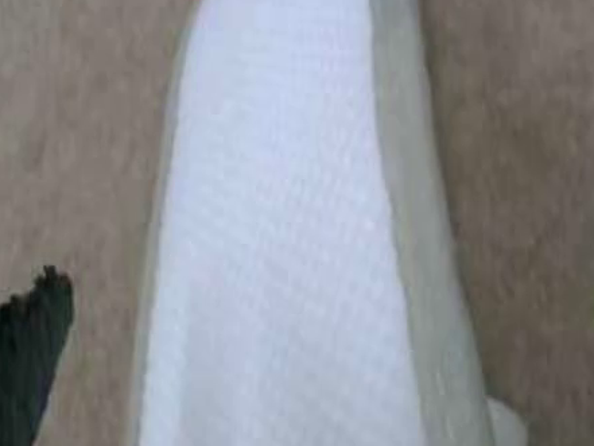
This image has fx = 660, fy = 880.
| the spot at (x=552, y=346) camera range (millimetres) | 157 |
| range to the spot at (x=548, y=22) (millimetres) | 185 |
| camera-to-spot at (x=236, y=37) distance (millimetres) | 198 |
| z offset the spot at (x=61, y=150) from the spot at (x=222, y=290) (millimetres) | 95 |
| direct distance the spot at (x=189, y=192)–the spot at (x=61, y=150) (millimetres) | 101 |
